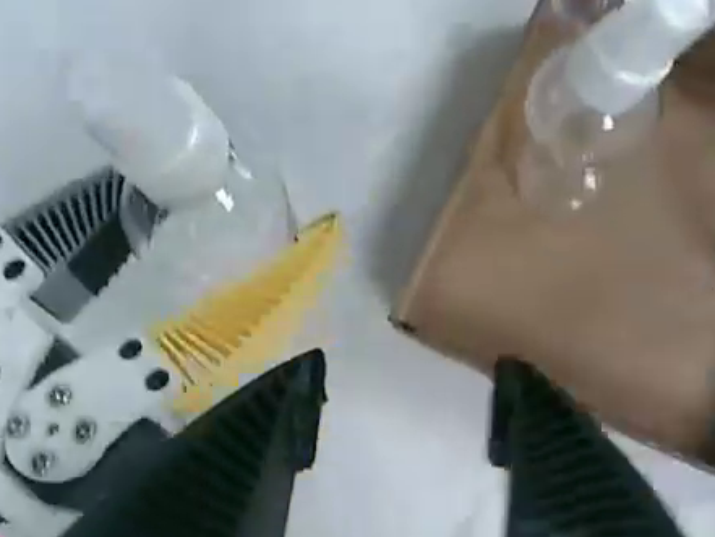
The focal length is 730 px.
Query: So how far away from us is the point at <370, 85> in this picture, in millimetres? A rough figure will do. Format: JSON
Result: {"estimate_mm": 327}
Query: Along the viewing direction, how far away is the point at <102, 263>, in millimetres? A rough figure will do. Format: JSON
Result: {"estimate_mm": 192}
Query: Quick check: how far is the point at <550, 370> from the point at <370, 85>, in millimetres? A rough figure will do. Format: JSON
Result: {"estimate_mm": 147}
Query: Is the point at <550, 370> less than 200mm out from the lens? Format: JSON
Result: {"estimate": false}
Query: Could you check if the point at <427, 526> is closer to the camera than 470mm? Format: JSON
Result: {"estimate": true}
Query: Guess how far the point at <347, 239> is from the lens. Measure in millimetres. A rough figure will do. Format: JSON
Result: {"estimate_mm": 318}
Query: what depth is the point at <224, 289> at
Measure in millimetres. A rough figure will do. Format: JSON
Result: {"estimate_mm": 197}
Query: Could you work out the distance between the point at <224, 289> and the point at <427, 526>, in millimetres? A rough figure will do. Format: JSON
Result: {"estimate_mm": 154}
